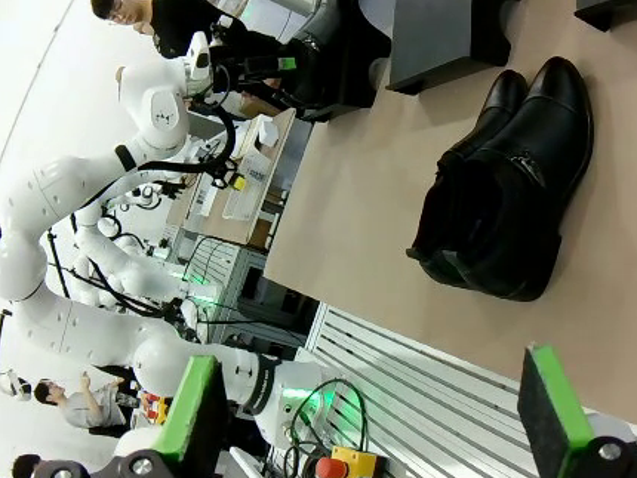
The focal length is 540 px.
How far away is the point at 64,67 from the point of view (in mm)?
4345

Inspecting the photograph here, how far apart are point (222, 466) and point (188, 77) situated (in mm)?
955

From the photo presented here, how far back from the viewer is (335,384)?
104.7cm

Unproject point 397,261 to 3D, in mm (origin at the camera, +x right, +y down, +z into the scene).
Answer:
(112, 32, 756)

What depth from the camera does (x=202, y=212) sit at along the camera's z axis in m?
3.079

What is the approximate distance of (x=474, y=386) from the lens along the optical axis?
72.0 cm

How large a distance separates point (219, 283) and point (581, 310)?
1.904 metres

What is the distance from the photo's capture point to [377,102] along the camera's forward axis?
1.012 metres

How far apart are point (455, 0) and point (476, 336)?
44.8cm

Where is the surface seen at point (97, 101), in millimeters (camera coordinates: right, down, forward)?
(-2012, -1221, 4473)

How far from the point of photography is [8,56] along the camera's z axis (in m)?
4.145

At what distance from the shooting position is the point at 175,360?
100.6 cm

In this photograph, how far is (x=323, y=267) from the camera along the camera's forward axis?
0.973 m

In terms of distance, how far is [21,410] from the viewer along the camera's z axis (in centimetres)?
420.7

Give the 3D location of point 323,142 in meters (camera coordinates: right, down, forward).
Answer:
(0.011, -0.217, 1.199)

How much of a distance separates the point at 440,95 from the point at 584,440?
75.7cm

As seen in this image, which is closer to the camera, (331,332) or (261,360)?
(261,360)

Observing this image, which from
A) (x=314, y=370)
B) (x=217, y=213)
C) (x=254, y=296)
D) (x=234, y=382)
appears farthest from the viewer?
(x=217, y=213)

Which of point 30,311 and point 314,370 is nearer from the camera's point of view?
point 30,311

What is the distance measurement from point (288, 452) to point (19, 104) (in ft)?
14.428

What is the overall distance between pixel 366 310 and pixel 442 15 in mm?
441

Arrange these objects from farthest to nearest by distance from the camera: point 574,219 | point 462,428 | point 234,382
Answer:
point 234,382 > point 462,428 > point 574,219
